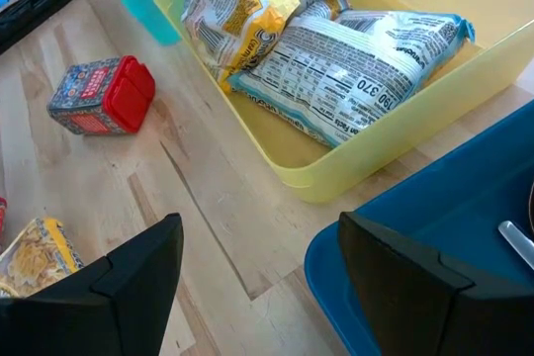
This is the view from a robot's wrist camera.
1. Is more or less of the small red spice box @ (99, 103) found on the photo's right half than on its left half?
Less
2. If you had to point to where the small red spice box @ (99, 103) is, would you point right or left of centre?
Left
